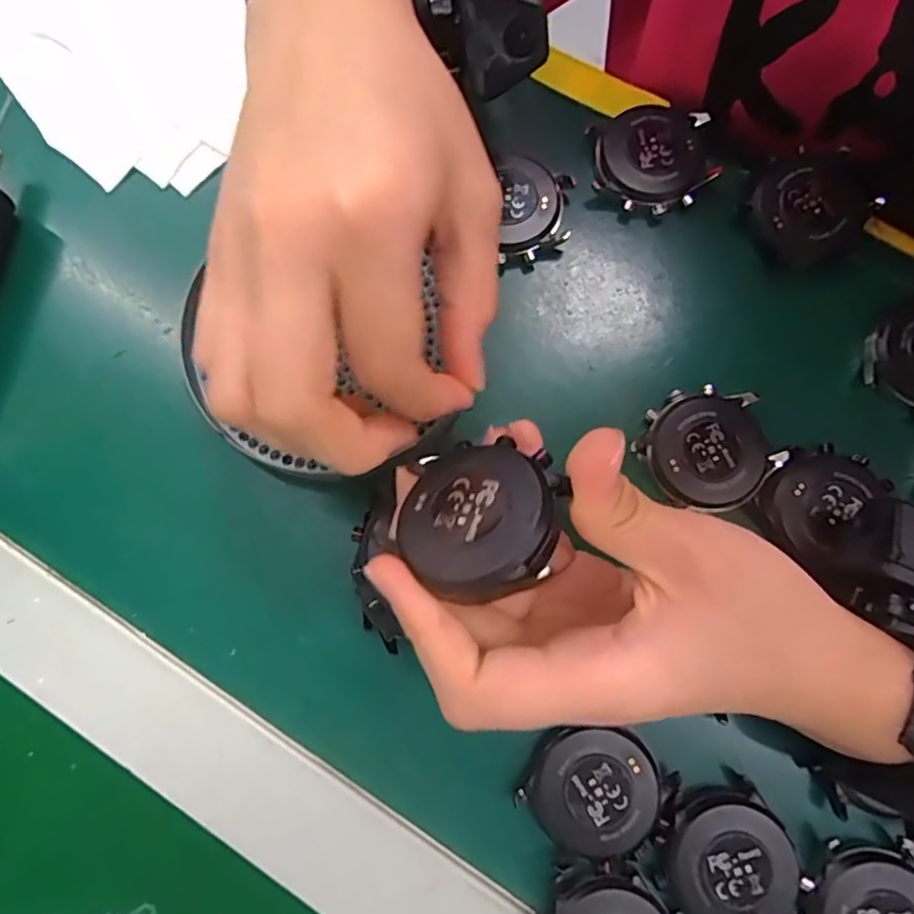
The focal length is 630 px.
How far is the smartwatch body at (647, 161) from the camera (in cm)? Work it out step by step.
Opposite edges: (593, 168), (722, 168)
Actual size: about 5.4 cm
Size in pixels = 722 - 593 = 129 px
Depth = focal length * actual size / size in pixels = 630 * 5.4 / 129 = 26.4 cm
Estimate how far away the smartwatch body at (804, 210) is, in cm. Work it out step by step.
Opposite edges: (755, 242), (859, 174)
Actual size: about 5.1 cm
Size in pixels = sqrt((859 - 755)^2 + (242 - 174)^2) = 124 px
Depth = focal length * actual size / size in pixels = 630 * 5.1 / 124 = 25.9 cm
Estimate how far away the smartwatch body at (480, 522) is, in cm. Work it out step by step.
Opposite edges: (395, 529), (561, 529)
Actual size: about 4.5 cm
Size in pixels = 561 - 395 = 166 px
Depth = focal length * actual size / size in pixels = 630 * 4.5 / 166 = 17.1 cm
